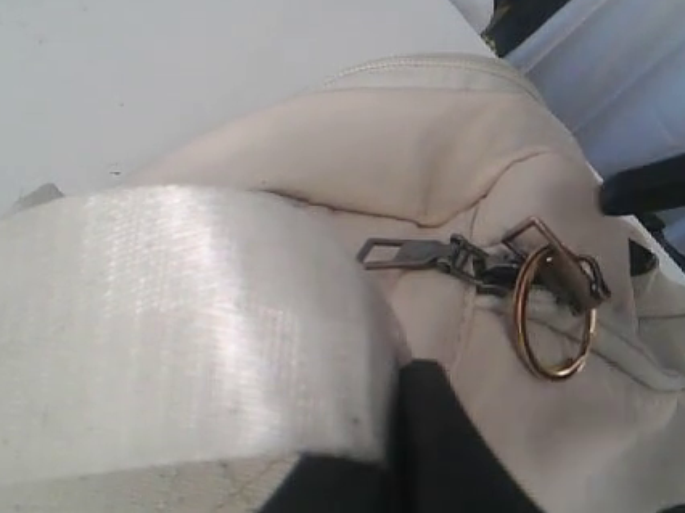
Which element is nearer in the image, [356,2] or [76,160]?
[76,160]

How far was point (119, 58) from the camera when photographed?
0.460 m

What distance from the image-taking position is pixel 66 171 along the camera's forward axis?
390 millimetres

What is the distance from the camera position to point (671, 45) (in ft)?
7.454

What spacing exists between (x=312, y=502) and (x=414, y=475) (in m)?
0.013

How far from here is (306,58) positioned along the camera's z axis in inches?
22.42

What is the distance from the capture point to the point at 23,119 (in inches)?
15.56

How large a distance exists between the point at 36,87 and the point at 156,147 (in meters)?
0.066

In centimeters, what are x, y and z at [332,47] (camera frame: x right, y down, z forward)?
(-0.8, -16.0, 59.9)

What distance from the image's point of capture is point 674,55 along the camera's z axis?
227.3 cm

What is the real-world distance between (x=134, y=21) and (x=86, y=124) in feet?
0.347

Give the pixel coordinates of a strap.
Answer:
(113, 324)

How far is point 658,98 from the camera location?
7.692 feet

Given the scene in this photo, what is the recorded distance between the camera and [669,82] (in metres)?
2.308

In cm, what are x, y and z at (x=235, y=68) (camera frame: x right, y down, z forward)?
(-7.0, -12.3, 51.4)

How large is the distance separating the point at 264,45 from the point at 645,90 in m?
2.097
